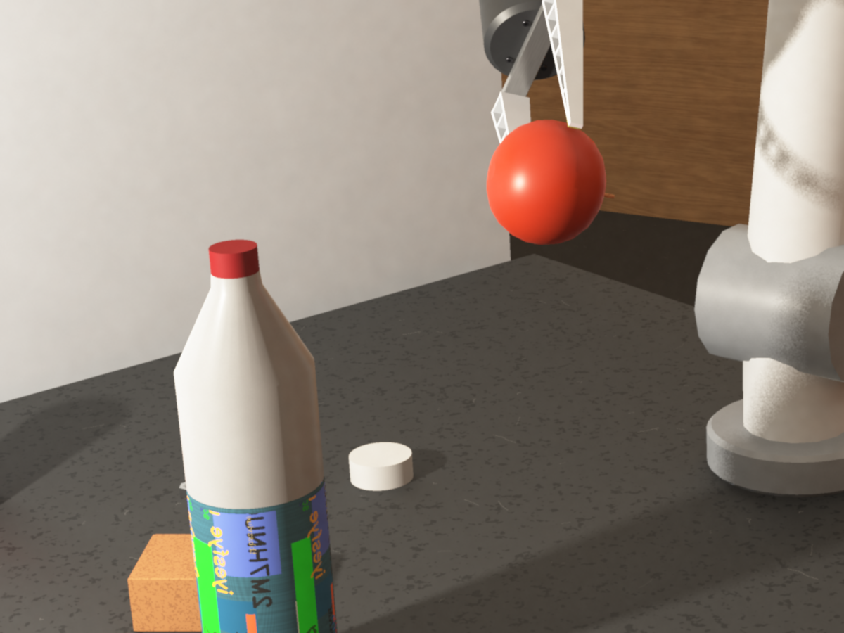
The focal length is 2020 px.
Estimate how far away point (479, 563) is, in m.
1.507
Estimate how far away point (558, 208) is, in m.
1.276
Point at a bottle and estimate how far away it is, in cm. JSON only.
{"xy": [253, 459], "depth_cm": 123.7}
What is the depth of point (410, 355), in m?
1.947
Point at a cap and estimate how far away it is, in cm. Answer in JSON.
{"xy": [380, 466], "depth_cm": 163.9}
